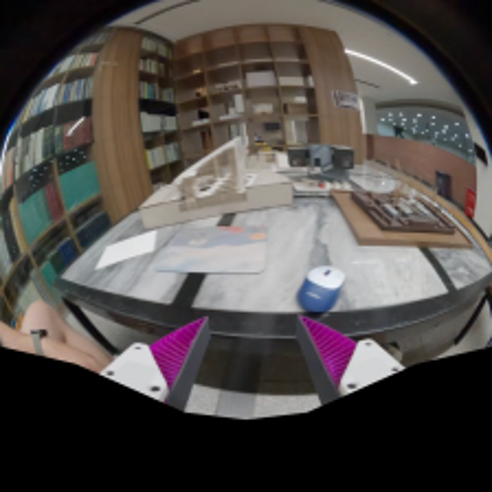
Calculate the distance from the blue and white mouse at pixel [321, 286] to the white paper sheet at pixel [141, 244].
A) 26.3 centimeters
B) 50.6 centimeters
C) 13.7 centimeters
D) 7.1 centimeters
B
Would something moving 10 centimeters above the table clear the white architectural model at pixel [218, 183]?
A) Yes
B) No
B
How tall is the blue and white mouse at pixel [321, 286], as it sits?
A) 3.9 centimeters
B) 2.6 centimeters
A
